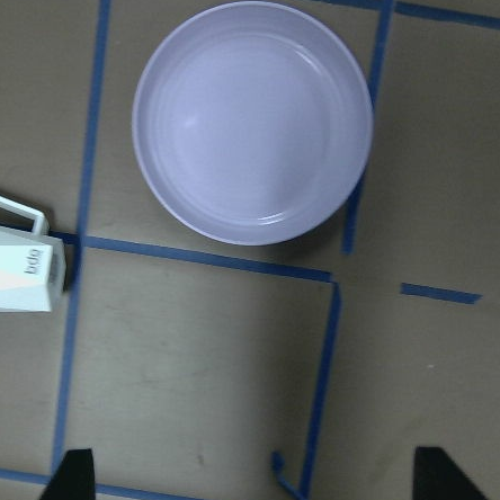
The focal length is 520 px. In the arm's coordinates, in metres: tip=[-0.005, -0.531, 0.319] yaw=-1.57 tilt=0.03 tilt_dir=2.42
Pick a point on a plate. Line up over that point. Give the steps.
Plate: pixel (253, 113)
Going straight down, the gripper lands at: (237, 283)
Gap right in the picture ~ 0.016 m
Gap up in the picture ~ 0.152 m
Picture right, in the arm's axes = (cos(yaw), sin(yaw)) = (cos(-1.57), sin(-1.57)) = (0.001, -1.000)
Picture up, in the arm's axes = (-sin(yaw), cos(yaw)) = (1.000, 0.001)
Move = gap right * picture right + gap up * picture up = 0.016 * (0.001, -1.000) + 0.152 * (1.000, 0.001) = (0.152, -0.016) m
New position = tip + move = (-0.005, -0.531) + (0.152, -0.016) = (0.147, -0.547) m
Length of the move = sqrt(0.152**2 + (-0.016)**2) = 0.153 m
Already lined up (within 0.02 m)? 0.153 >= 0.02, so no
